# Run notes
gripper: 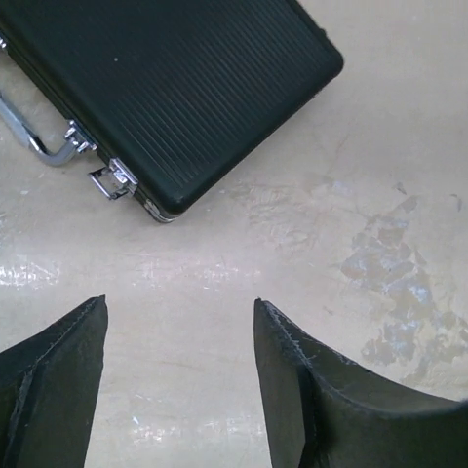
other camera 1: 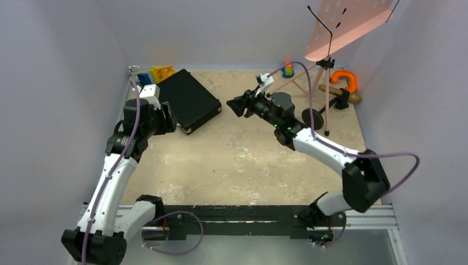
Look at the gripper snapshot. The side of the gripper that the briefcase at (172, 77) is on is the left.
